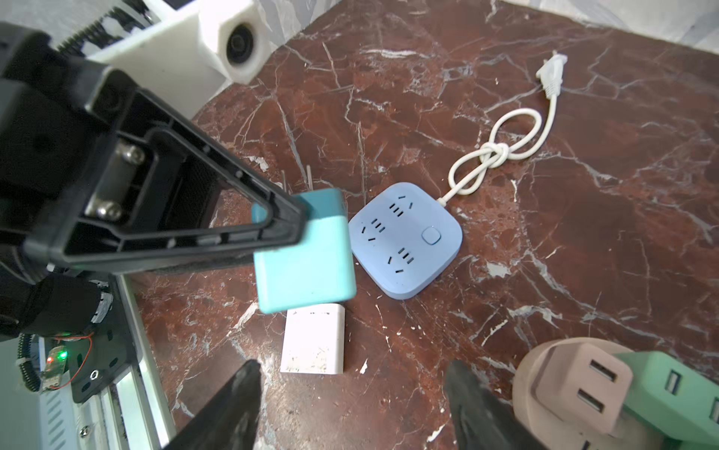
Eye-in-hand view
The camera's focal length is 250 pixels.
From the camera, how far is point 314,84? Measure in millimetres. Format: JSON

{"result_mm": 444}

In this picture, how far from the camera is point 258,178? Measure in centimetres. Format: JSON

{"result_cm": 10.2}

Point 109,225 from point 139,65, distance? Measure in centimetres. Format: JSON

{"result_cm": 7.4}

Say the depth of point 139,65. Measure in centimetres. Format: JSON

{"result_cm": 11.5}

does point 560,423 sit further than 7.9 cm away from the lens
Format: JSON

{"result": true}

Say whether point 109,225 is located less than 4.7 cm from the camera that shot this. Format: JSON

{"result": false}

